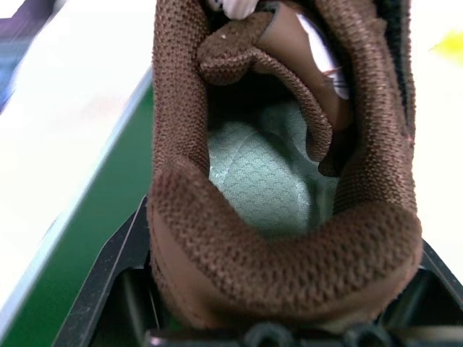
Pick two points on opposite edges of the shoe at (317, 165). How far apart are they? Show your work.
Actual size: about 5.3 cm
Endpoints: (153, 165), (411, 165)
Size in pixels = 411 - 153 = 258 px
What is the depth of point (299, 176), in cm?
10.0
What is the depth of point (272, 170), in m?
0.10
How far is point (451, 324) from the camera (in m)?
0.06
